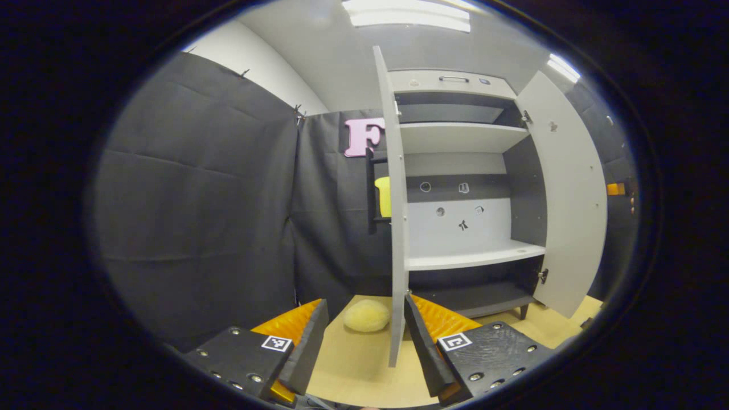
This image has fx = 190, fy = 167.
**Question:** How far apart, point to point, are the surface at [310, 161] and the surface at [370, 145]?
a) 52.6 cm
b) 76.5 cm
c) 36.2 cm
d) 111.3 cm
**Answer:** c

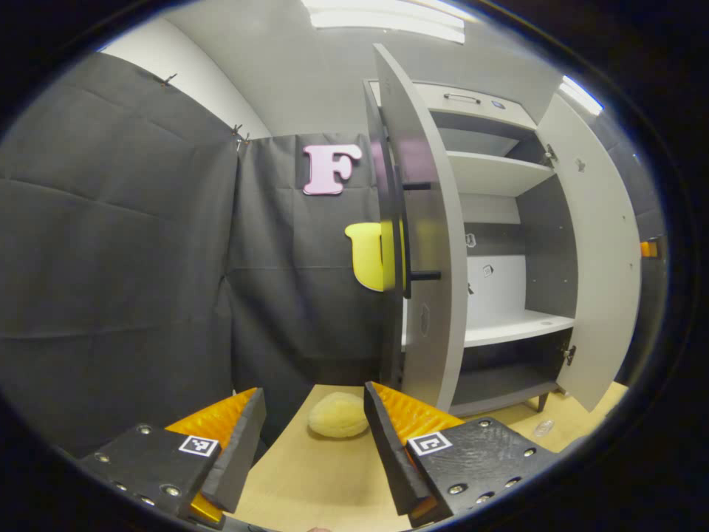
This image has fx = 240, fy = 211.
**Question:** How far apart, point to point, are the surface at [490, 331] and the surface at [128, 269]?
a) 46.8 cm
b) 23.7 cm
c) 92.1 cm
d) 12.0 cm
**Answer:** c

